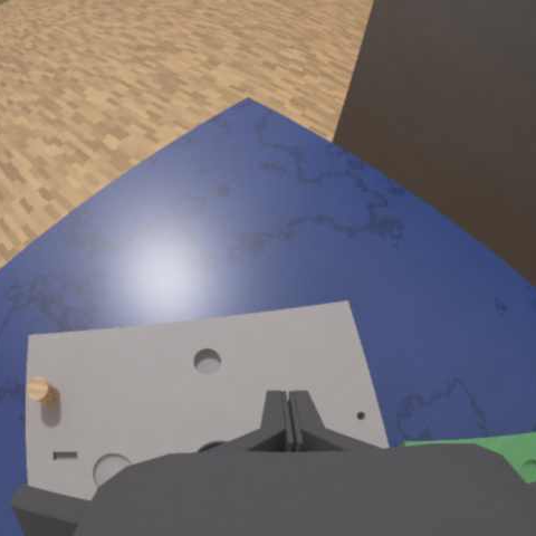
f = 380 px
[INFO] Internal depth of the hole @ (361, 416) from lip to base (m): 0.007
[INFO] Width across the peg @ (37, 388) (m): 0.013
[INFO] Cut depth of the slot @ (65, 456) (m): 0.005
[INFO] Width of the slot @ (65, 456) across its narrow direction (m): 0.005
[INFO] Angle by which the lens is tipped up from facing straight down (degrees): 32
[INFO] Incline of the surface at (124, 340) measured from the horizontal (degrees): 0
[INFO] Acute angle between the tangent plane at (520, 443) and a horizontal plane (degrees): 0
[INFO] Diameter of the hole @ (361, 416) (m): 0.005
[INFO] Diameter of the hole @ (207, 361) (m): 0.016
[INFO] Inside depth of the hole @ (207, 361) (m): 0.007
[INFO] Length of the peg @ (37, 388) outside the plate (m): 0.019
